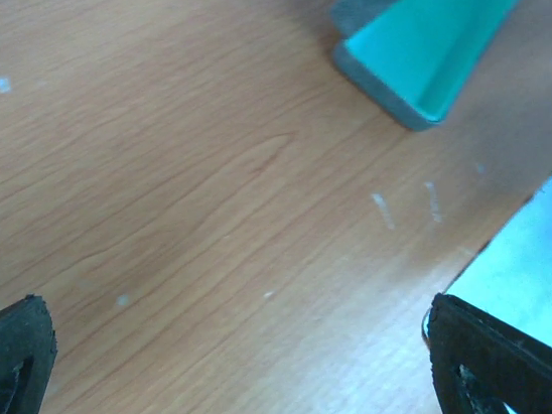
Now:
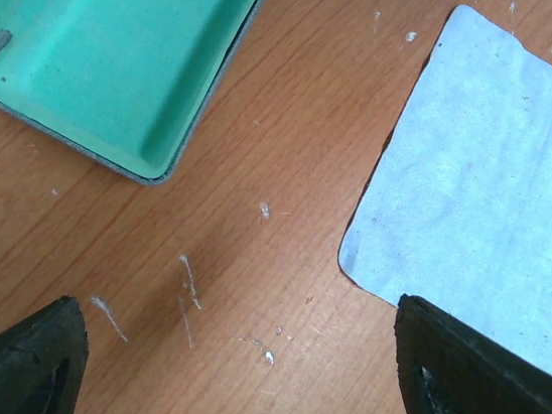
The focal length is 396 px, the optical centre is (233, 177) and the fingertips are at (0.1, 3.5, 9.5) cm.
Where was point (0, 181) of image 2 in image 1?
[328, 108]
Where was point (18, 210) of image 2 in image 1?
[336, 126]
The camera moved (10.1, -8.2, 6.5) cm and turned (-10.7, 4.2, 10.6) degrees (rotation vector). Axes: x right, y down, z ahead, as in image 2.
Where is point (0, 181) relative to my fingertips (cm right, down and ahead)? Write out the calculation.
Match in image 1: (328, 108)
Lens distortion: small
With the camera's turn undone = (328, 108) rotated by (10.7, -4.2, -10.6) degrees = (280, 16)
Shift in x = 280 - 0 = 280 px
Pixels from centre = 280 - 233 = 47 px
Depth = (focal length × move right - pixels from centre × move ahead) / shift = (396 × 10.1 - 47 × 6.5) / 280 = (3999.6 - 305.5) / 280 = 3694.1 / 280 = 13.2 cm
Right of the camera = (x - centre x) × depth / focal length = (0 - 233) × 13.2 / 396 = -7.8 cm
Down from the camera = (y - centre y) × depth / focal length = (181 - 177) × 13.2 / 396 = 0.1 cm
Offset = (right, down, depth) - fingertips = (-7.8, 0.1, 13.2) - (0.1, 3.5, 9.5) = (-7.9, -3.4, 3.7) cm
Between the fingers? no
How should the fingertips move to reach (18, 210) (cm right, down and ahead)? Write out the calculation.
Match in image 1: (336, 126)
Lens distortion: small
With the camera's turn undone = (336, 126) rotated by (10.7, -4.2, -10.6) degrees = (291, 34)
Shift in x = 291 - 18 = 273 px
Pixels from centre = 291 - 233 = 58 px
Depth = (focal length × move right - pixels from centre × move ahead) / shift = (396 × 10.1 - 58 × 6.5) / 273 = (3999.6 - 377) / 273 = 3622.6 / 273 = 13.3 cm
Right of the camera = (x - centre x) × depth / focal length = (18 - 233) × 13.3 / 396 = -7.2 cm
Down from the camera = (y - centre y) × depth / focal length = (210 - 177) × 13.3 / 396 = 1.1 cm
Offset = (right, down, depth) - fingertips = (-7.2, 1.1, 13.3) - (0.1, 3.5, 9.5) = (-7.3, -2.4, 3.8) cm
Between the fingers? no
